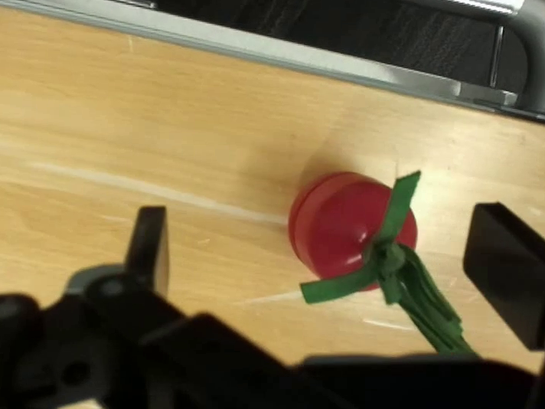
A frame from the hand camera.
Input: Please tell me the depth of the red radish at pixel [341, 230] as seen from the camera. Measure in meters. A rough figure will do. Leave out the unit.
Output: 0.23
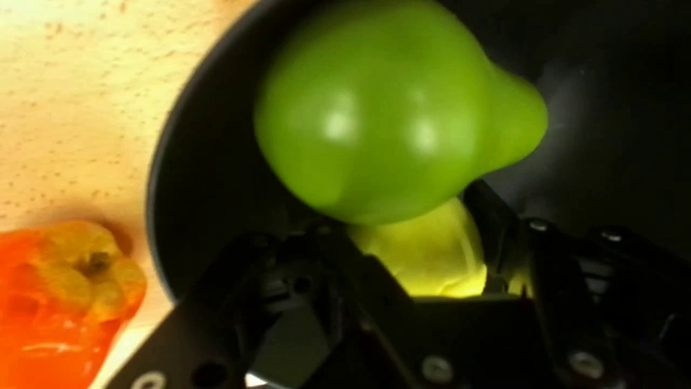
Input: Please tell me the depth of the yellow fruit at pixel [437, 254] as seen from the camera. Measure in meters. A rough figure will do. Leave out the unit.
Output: 0.13
